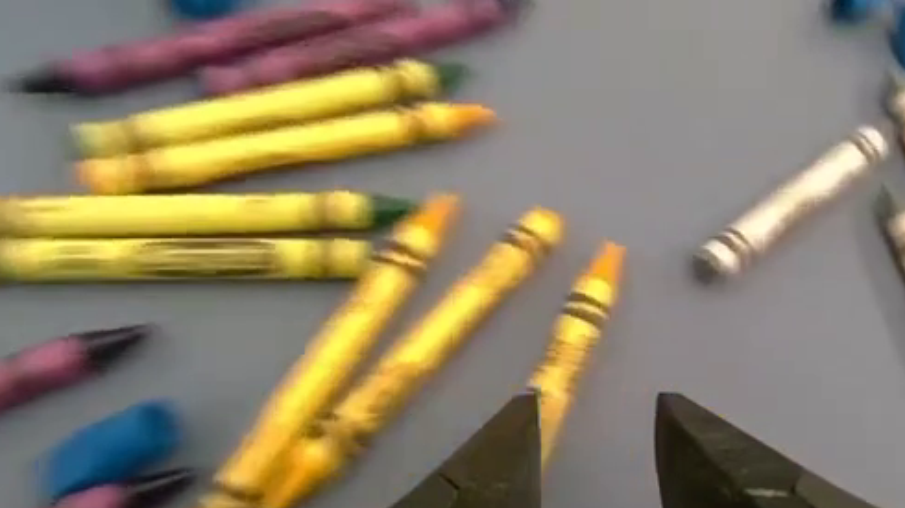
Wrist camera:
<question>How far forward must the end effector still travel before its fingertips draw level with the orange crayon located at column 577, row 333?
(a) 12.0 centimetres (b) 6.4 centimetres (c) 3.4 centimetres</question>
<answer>c</answer>
